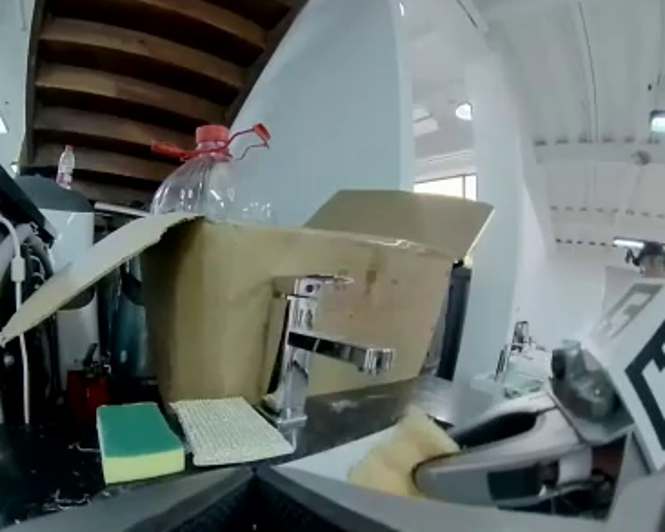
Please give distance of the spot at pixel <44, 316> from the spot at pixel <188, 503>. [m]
Roughly 0.221 meters.

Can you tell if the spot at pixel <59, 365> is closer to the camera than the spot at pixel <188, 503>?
No.

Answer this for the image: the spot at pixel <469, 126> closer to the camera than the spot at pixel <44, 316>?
No.

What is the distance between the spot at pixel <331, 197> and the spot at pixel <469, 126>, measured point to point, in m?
Roughly 3.415 meters.

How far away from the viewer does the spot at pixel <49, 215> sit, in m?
Roughly 0.659 meters.

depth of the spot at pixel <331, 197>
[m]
Roughly 1.086 meters.

